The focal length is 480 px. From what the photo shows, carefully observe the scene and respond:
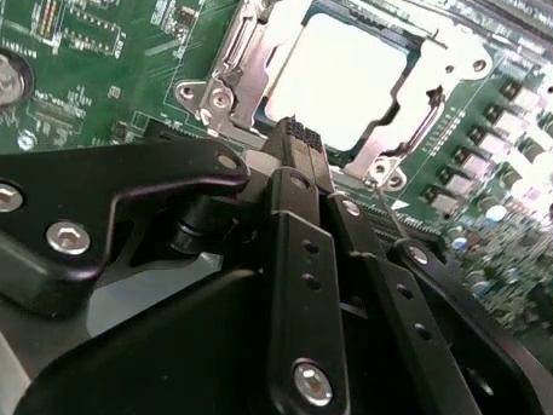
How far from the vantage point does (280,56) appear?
0.17 m

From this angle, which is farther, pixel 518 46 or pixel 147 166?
pixel 518 46

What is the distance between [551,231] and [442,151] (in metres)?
0.07

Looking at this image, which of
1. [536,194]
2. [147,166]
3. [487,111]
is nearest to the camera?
[147,166]

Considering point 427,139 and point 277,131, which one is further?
point 427,139

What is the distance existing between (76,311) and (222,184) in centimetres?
4.5

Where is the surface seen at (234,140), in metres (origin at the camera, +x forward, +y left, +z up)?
(0.189, 0.017, 0.027)

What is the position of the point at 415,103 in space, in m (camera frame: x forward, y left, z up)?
(0.175, -0.050, 0.038)

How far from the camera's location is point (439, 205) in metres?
0.20

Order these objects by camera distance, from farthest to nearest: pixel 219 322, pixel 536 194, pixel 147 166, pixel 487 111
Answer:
pixel 536 194, pixel 487 111, pixel 147 166, pixel 219 322

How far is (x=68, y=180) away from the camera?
0.267 ft

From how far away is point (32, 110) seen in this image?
0.18 meters

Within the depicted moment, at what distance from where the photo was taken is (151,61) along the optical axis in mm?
171

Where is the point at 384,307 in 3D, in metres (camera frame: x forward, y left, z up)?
(0.091, -0.020, -0.018)

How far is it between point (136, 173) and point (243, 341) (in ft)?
0.13

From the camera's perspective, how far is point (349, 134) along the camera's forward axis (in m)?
0.18

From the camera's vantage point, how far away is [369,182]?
0.20 metres

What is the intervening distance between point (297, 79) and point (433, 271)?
0.09 m

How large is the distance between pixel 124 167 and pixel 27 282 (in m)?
0.03

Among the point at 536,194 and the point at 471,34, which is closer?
the point at 471,34

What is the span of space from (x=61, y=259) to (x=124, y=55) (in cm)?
12.2

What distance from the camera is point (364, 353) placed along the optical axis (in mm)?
87

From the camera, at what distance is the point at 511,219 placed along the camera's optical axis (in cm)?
21.9
